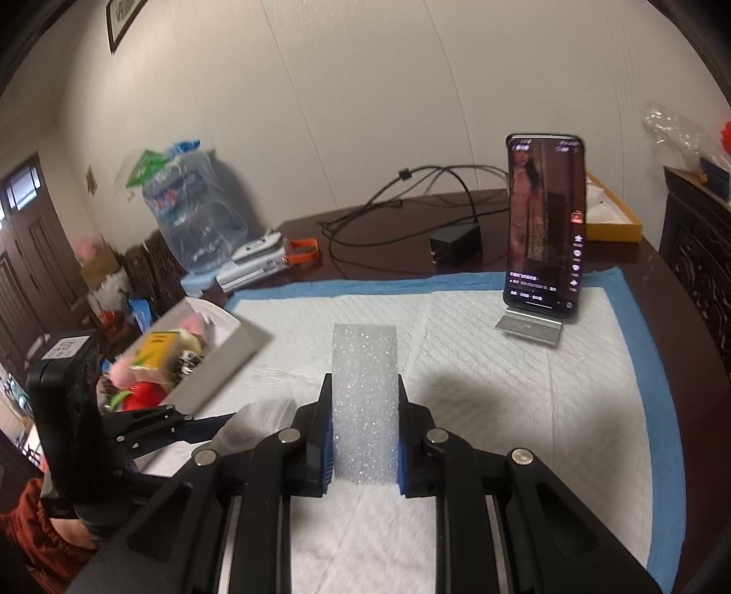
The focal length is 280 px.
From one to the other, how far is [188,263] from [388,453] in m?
0.934

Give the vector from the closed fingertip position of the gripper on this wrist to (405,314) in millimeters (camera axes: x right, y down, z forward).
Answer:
(44, -32, 169)

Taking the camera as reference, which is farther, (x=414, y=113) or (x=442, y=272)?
(x=414, y=113)

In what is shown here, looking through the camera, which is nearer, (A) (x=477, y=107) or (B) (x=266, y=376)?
(B) (x=266, y=376)

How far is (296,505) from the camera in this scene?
162mm

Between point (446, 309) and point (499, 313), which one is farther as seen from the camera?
point (446, 309)

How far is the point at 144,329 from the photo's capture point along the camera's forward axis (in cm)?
99.0

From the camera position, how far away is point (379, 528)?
0.136 m

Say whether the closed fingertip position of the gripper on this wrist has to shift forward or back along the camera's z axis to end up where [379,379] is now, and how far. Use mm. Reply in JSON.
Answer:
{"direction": "back", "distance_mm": 29}

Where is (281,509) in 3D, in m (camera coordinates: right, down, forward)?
(-0.019, 0.046, 0.051)

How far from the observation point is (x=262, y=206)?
0.865 meters

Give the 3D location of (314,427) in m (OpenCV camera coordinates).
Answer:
(-0.016, 0.038, 0.084)

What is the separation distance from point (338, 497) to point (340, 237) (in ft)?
1.534

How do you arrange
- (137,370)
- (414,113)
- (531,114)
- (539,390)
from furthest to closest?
(414,113)
(531,114)
(137,370)
(539,390)

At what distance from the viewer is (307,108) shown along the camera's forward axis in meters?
0.589

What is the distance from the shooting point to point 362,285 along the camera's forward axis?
36.7 cm

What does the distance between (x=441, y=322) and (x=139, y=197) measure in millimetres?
1688

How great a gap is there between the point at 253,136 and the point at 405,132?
0.466m

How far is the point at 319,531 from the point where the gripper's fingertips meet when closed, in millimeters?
116

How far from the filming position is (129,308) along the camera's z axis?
1339 millimetres

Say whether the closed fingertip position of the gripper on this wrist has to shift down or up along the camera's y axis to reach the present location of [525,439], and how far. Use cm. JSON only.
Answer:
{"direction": "down", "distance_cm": 5.1}

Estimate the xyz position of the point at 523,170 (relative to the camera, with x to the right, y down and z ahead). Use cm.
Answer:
(13.9, -12.0, 19.4)

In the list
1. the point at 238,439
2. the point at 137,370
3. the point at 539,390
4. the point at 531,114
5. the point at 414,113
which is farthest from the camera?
the point at 414,113

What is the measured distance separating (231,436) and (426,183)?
0.657 meters

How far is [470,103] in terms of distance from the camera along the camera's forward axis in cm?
45.6

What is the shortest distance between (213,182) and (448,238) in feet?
2.537

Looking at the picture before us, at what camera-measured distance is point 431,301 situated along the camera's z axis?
29.9 centimetres
